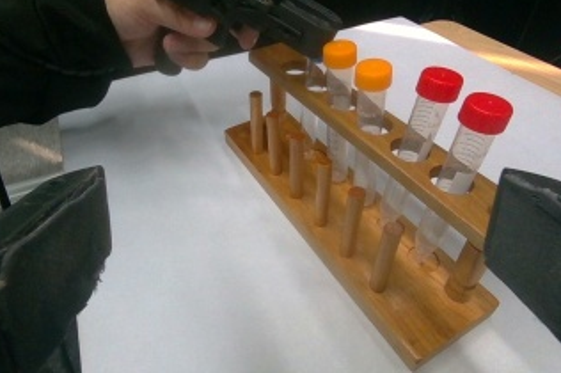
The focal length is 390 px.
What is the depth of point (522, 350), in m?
0.219
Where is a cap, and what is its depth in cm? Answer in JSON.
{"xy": [485, 111], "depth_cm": 17.3}
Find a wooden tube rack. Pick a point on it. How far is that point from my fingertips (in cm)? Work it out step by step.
Where the fingertips would meet: at (287, 181), depth ≈ 11.2 cm
Wooden tube rack: at (430, 302), depth ≈ 22.7 cm
Ahead = object depth - fingertip depth = 22.7 - 11.2 = 11.5 cm
Right of the fingertips ≈ 9.4 cm
Down from the fingertips ≈ 7.9 cm
Total distance = sqrt(ahead^2 + right^2 + down^2) = sqrt(11.5^2 + 9.4^2 + 7.9^2) = 16.8 cm
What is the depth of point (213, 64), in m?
0.498
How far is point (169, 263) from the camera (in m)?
0.273
